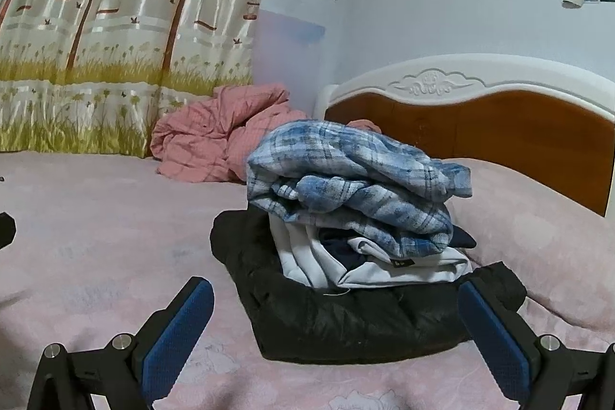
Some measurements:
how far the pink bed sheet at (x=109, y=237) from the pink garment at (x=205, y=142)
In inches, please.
25.8 inches.
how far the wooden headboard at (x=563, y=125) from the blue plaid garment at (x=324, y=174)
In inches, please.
27.3 inches.
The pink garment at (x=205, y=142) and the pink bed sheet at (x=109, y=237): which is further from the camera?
The pink garment.
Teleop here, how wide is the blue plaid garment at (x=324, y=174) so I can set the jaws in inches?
3.5 inches.
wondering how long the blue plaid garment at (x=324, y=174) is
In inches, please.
7.3 inches.
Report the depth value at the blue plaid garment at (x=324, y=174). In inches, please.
9.4 inches.
